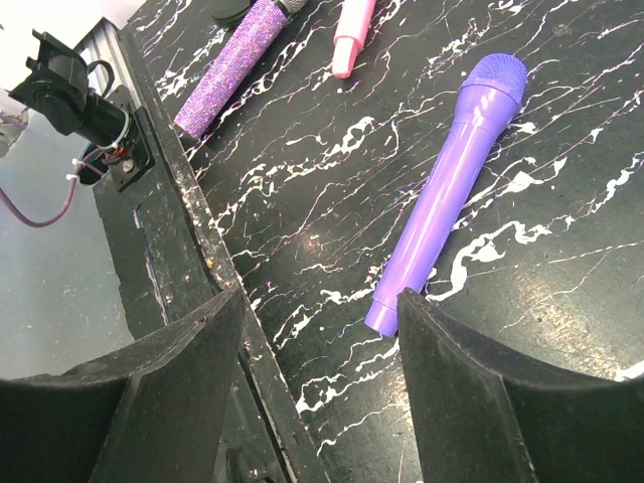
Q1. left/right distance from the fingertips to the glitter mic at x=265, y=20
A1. Roughly 6.6 centimetres left for the glitter mic at x=265, y=20.

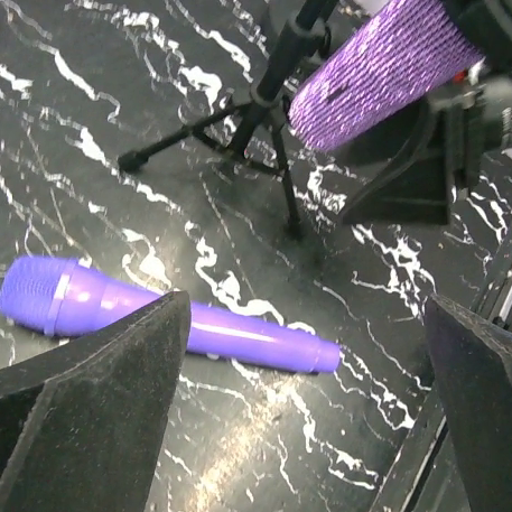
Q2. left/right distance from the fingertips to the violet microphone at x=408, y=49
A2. Roughly 4.0 centimetres right for the violet microphone at x=408, y=49.

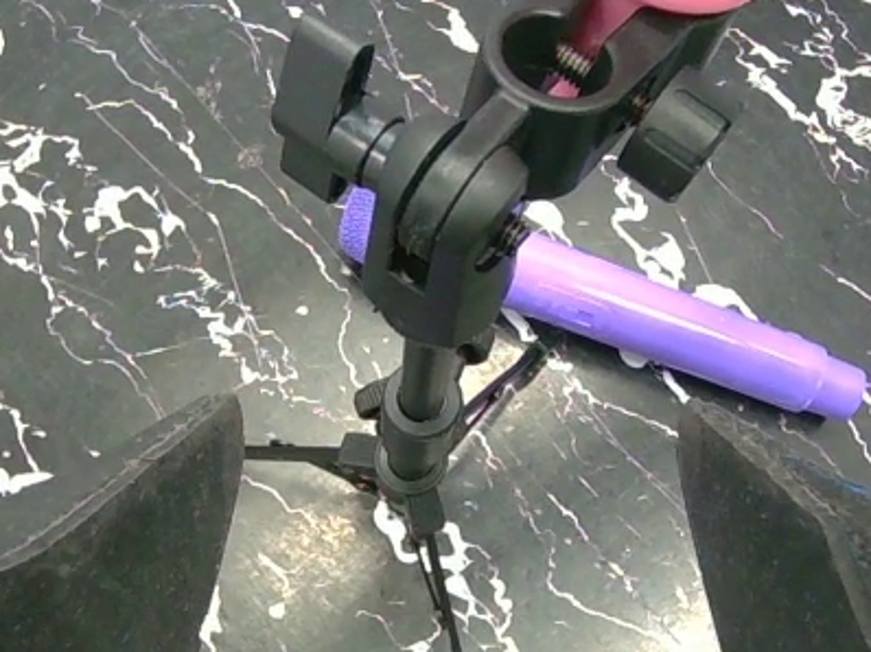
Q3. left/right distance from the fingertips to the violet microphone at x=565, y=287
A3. Roughly 4.1 centimetres right for the violet microphone at x=565, y=287.

